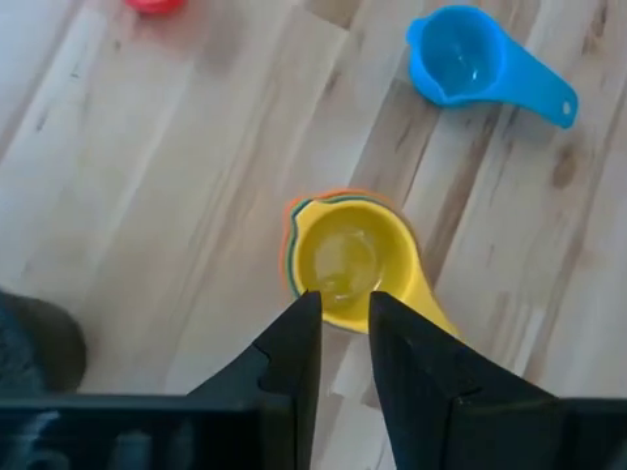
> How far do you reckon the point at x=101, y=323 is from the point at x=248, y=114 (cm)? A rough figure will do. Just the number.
18
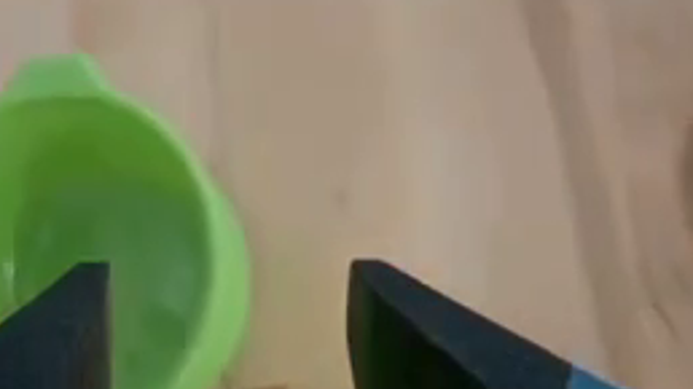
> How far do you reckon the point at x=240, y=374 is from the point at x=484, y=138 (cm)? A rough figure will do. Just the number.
8
